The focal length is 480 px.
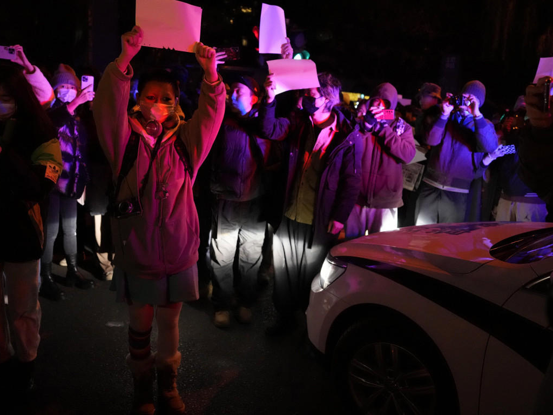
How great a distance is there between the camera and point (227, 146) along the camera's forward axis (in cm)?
432

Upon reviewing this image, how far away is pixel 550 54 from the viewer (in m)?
15.7

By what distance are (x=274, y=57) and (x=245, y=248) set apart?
4414 mm

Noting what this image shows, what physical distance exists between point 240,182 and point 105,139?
1.80 metres

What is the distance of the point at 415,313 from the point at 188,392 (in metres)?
1.73

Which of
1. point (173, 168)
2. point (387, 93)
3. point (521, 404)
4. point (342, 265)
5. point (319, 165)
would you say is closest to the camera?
point (521, 404)

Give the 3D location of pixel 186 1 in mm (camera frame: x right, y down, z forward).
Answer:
(-2324, -5323, 12253)

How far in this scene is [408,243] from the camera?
10.3 ft

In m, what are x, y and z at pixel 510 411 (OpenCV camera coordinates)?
(1.13, 0.99, 2.32)

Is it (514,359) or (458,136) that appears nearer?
(514,359)

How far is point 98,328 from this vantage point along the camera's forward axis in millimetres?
4326

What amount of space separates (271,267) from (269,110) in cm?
269

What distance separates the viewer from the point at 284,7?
16.3 meters

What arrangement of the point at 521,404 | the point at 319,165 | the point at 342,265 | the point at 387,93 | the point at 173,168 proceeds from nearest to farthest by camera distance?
the point at 521,404, the point at 173,168, the point at 342,265, the point at 319,165, the point at 387,93

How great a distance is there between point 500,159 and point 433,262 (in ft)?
11.8

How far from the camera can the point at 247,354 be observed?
400cm

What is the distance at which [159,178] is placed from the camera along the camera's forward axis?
108 inches

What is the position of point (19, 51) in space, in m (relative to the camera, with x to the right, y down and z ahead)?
(-2.42, -1.47, 4.44)

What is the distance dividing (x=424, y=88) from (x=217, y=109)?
4107 millimetres

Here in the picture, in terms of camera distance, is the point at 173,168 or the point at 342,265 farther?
the point at 342,265

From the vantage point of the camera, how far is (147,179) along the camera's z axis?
2731 millimetres

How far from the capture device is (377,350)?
2926mm

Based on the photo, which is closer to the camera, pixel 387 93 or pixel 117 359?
pixel 117 359
